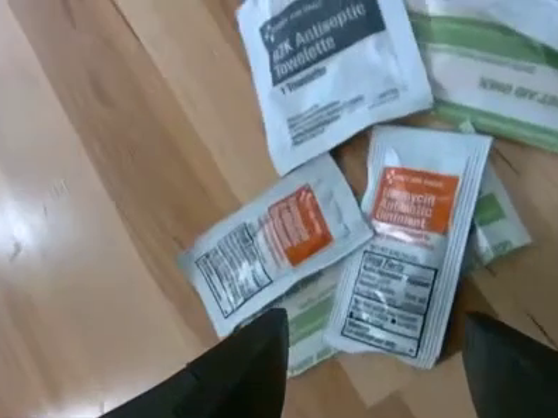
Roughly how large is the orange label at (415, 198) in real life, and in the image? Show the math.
Actual size: about 2.0 cm
Edges: (377, 189), (451, 207)
Size in pixels = sqrt((451 - 377)^2 + (207 - 189)^2) = 76 px
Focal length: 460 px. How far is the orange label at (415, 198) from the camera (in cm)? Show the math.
Distance from the camera = focal length * actual size / size in pixels = 460 * 2.0 / 76 = 12.1 cm
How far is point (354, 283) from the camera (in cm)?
12.5
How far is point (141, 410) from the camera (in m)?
0.06
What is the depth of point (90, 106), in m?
0.17
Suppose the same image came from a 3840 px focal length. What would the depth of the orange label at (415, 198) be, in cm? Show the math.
Distance from the camera = focal length * actual size / size in pixels = 3840 * 2.0 / 76 = 101.1 cm
